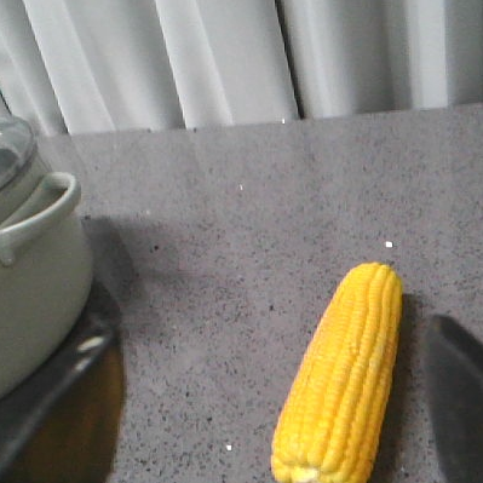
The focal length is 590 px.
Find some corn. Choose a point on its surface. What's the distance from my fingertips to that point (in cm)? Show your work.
Where the fingertips would meet: at (273, 358), depth ≈ 11.7 cm
Corn: at (328, 429), depth ≈ 28.1 cm
Ahead = object depth − fingertip depth = 28.1 − 11.7 = 16.4 cm
Right of the fingertips ≈ 2.7 cm
Down from the fingertips ≈ 7.7 cm
Total distance = √(ahead² + right² + down²) = √(16.4² + 2.7² + 7.7²) = 18.3 cm
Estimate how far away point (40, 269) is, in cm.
39.2
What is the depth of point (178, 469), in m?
0.333
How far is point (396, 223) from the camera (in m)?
0.485
